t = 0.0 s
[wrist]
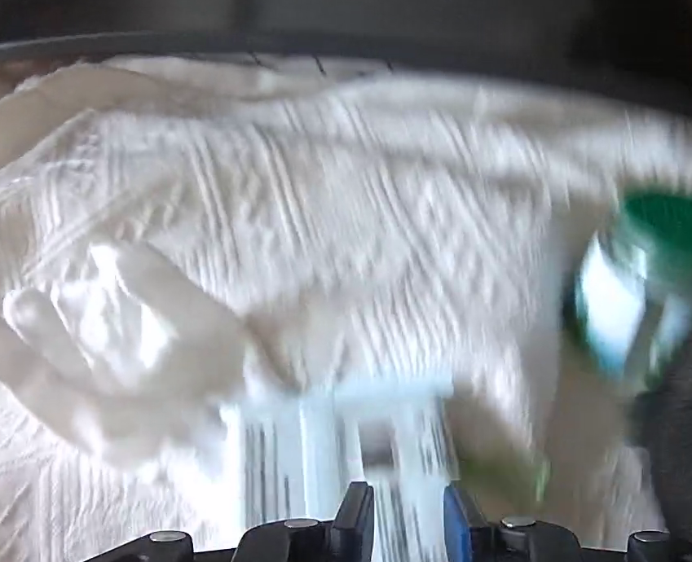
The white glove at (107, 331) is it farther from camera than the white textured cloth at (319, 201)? No.
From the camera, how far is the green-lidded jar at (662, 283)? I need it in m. 0.219
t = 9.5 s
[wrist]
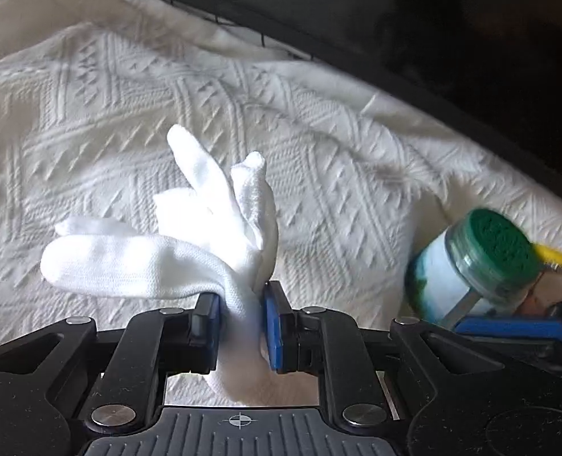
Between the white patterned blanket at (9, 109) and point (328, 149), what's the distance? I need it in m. 0.220
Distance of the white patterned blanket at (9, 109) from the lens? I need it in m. 0.226
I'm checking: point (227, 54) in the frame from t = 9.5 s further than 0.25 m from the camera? Yes.
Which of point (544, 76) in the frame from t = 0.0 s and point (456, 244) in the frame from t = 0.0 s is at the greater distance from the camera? point (544, 76) in the frame from t = 0.0 s
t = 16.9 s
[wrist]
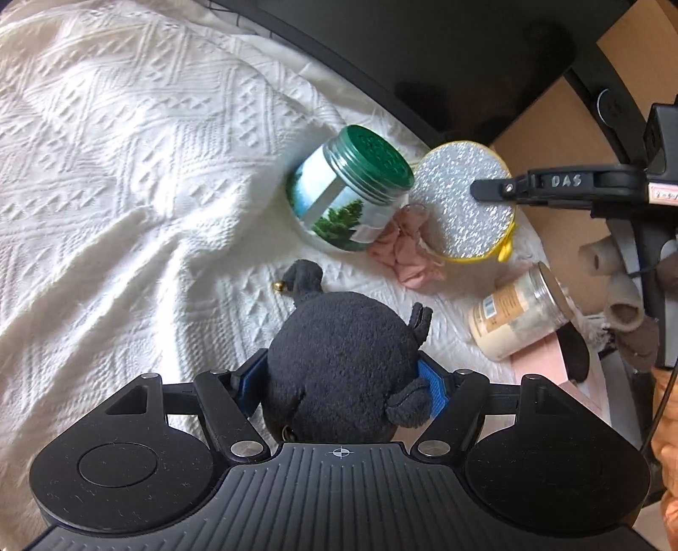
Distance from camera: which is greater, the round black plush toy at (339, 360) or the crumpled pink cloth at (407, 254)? crumpled pink cloth
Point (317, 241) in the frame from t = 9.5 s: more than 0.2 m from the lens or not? Yes.
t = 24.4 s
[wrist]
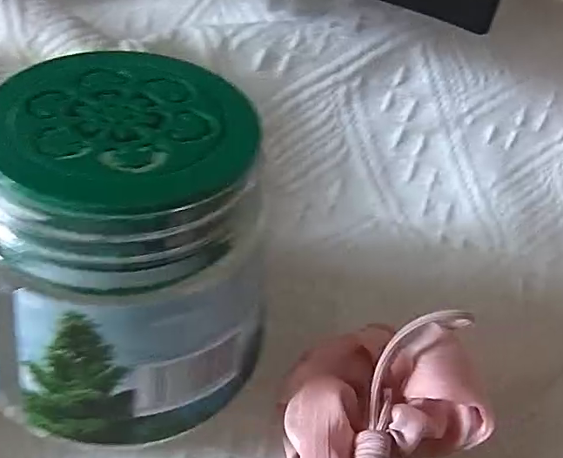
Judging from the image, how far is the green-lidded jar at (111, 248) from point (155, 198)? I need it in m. 0.013
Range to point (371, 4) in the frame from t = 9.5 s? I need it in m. 0.305
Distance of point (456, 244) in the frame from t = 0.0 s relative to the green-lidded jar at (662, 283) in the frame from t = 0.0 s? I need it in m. 0.098
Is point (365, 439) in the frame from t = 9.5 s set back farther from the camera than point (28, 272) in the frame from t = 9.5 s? No.
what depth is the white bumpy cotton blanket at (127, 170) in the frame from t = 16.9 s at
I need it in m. 0.164
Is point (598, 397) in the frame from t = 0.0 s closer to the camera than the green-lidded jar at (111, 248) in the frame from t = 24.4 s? No.
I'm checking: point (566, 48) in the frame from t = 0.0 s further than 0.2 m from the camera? Yes.
